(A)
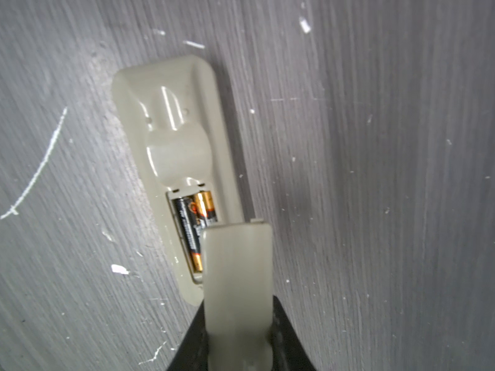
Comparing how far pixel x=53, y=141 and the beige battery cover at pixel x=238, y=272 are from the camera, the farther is pixel x=53, y=141.
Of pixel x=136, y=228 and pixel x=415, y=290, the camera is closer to pixel x=136, y=228.
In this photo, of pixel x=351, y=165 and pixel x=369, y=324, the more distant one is pixel x=369, y=324.
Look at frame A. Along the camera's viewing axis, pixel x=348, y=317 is 17.3cm out.
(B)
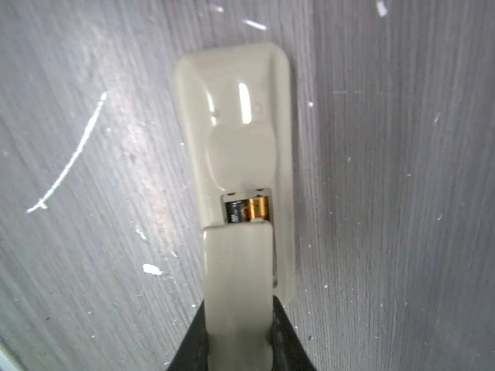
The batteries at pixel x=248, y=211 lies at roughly 9.7cm from the camera.
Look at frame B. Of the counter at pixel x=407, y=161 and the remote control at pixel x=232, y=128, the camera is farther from the counter.
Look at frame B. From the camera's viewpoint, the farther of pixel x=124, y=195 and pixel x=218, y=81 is pixel x=124, y=195.
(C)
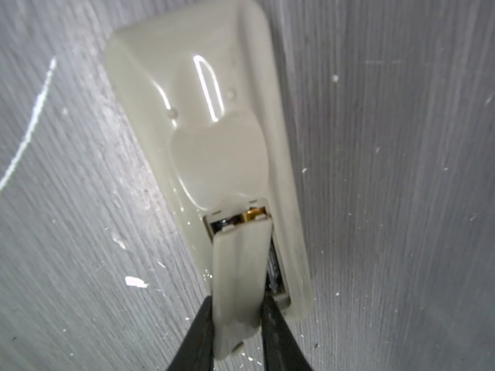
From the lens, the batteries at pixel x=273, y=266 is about 8.8cm away.
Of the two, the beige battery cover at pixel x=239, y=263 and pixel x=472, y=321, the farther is pixel x=472, y=321.
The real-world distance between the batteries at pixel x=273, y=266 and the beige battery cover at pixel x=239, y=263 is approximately 1.9cm.
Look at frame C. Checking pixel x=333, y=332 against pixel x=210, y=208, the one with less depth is pixel x=210, y=208.
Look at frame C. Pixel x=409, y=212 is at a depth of 11.3cm.
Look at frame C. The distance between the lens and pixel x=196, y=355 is 6.0cm.
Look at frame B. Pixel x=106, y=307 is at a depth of 13.7cm.
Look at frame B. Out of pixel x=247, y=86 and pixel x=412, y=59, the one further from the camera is pixel x=412, y=59.
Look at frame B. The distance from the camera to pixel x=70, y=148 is 10.2cm.
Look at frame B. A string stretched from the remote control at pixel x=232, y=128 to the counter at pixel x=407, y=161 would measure 10.6cm.
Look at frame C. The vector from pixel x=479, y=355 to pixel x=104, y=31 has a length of 32.9cm.
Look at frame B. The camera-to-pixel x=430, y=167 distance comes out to 12.6cm.
